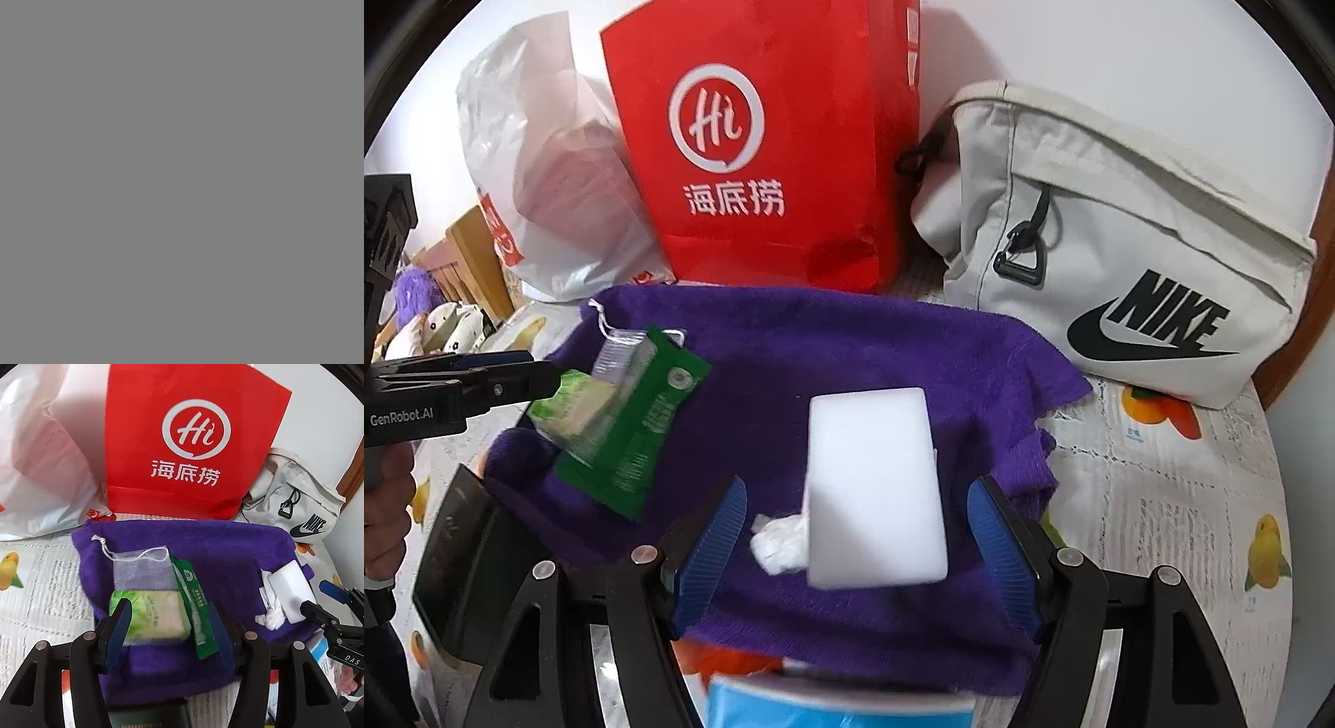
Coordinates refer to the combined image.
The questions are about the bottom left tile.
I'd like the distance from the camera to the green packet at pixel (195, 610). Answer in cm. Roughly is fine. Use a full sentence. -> From where the picture was taken, the green packet at pixel (195, 610) is about 17 centimeters away.
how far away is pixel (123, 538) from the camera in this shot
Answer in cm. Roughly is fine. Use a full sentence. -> Measured from the camera, pixel (123, 538) is 21 centimeters away.
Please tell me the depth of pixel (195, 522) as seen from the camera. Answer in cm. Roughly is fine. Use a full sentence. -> The z-distance from the camera to pixel (195, 522) is 25 centimeters.
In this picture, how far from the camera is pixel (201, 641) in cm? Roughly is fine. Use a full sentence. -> The camera sees pixel (201, 641) at a depth of 15 centimeters.
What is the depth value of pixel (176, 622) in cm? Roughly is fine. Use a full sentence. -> The distance between the lens and pixel (176, 622) is 15 centimeters.
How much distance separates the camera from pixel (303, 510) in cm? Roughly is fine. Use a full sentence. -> In this image, the depth of pixel (303, 510) is roughly 29 centimeters.
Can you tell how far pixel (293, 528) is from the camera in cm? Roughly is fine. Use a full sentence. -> The camera depth at pixel (293, 528) is 32 centimeters.
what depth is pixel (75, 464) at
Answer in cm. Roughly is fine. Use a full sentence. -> Along the camera's viewing axis, pixel (75, 464) is 18 centimeters out.
